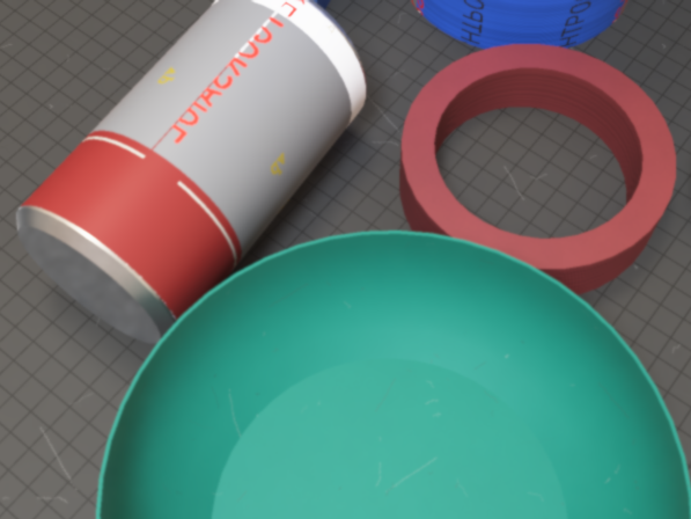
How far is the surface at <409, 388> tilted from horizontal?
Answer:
0°
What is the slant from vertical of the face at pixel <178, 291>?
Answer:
20°
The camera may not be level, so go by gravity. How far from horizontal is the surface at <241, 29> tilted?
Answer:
4°
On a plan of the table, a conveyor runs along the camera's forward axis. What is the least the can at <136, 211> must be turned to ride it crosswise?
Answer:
57°
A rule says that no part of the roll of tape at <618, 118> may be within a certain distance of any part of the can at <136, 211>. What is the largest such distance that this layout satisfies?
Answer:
1.7 cm
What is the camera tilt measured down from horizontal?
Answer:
61°
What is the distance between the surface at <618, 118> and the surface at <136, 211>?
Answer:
18.6 cm
